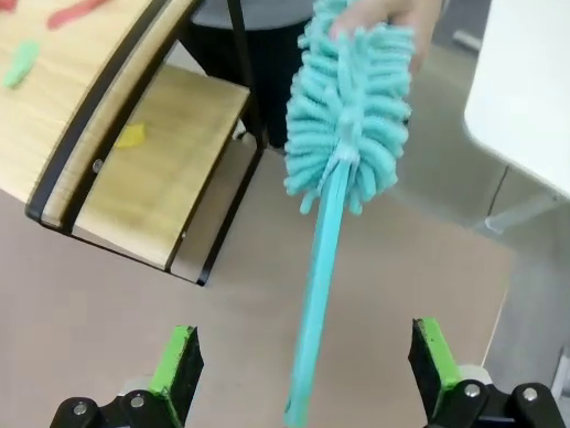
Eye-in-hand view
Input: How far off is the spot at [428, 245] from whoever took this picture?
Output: 50.2 cm
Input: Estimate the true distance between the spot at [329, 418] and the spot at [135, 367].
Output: 26.6 cm
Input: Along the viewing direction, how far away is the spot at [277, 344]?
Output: 48.8 cm
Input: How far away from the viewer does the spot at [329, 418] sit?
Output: 45.8 cm
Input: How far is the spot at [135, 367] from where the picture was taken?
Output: 49.5 cm
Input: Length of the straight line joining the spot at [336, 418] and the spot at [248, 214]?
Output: 28.9 cm
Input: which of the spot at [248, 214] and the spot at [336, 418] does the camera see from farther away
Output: The spot at [248, 214]
